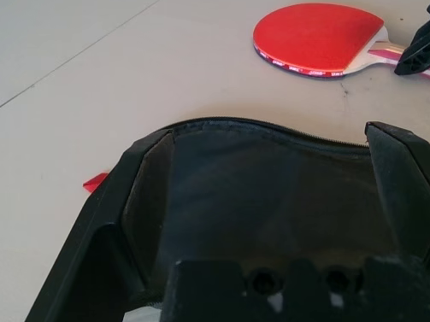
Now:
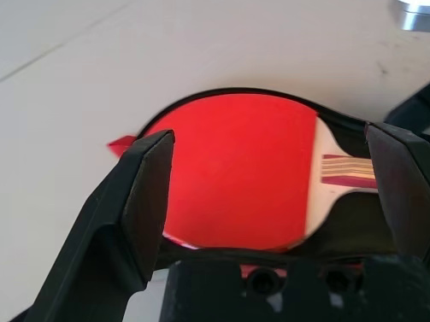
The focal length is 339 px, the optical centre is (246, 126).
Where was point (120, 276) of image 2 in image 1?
on the gripper
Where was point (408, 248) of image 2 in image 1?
on the gripper
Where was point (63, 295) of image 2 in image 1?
on the gripper
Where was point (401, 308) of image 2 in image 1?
on the gripper
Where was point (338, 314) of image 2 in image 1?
on the gripper
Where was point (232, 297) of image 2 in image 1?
on the gripper
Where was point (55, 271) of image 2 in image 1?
on the gripper
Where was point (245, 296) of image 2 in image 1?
on the gripper
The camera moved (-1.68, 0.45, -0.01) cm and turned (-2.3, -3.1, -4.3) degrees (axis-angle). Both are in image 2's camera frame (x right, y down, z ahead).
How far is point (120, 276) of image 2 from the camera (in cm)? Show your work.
In image 1: it moves with the camera, so can't triangulate
Depth by eye ≈ 8.3 cm
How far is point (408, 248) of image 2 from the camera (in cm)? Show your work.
In image 1: it moves with the camera, so can't triangulate
Depth by eye ≈ 9.0 cm
